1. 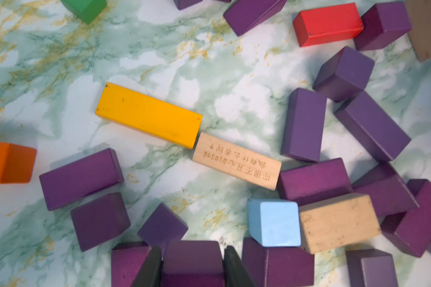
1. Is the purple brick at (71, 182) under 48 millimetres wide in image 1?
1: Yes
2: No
1
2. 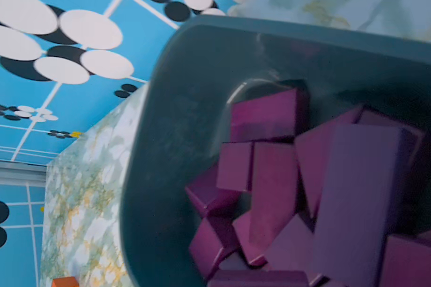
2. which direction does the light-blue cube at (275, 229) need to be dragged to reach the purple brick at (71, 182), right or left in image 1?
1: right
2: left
2
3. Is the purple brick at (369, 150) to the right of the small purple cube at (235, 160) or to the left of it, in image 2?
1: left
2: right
2
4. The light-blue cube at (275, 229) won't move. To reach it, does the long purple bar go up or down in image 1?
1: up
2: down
2
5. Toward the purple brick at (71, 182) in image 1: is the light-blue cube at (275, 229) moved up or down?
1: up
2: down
1
